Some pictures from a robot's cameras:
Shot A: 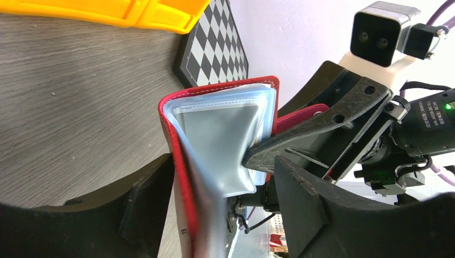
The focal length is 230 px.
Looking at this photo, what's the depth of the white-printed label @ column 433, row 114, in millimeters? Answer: 209
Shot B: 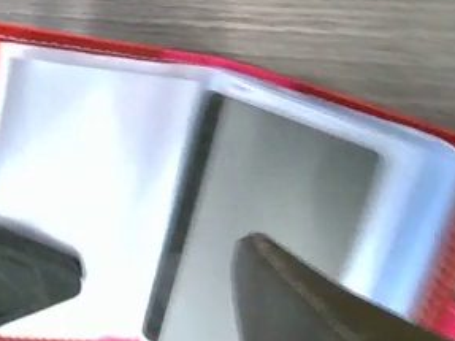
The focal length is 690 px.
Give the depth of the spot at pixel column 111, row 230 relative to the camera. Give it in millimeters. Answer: 210
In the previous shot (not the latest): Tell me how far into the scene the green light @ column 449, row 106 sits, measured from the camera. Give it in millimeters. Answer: 204
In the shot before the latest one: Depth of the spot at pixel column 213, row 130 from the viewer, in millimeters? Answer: 148
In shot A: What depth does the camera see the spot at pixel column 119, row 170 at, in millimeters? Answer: 236
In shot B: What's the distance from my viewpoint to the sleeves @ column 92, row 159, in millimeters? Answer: 198
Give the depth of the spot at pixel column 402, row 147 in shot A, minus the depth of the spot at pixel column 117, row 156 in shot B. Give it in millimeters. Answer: 31
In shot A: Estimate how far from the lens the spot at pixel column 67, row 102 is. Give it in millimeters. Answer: 188
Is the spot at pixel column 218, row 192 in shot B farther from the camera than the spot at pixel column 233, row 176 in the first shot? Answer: yes
